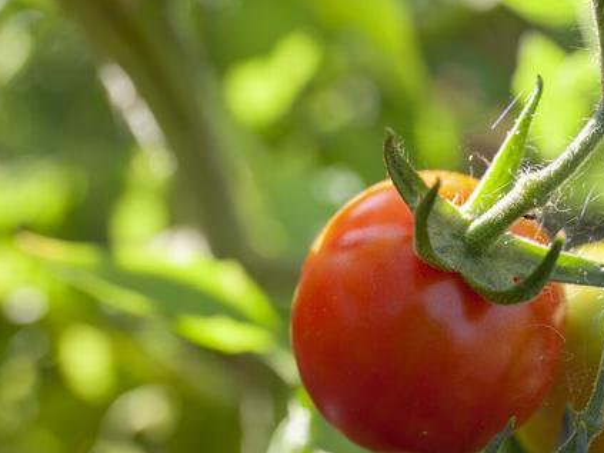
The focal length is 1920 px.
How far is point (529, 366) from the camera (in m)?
0.259
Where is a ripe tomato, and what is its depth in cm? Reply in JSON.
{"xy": [414, 335], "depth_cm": 25.3}
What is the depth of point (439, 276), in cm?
25.4
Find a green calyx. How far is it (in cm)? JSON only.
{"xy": [499, 249], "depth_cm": 25.3}
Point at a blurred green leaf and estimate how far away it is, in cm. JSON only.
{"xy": [167, 290], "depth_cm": 31.9}
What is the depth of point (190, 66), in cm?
36.2
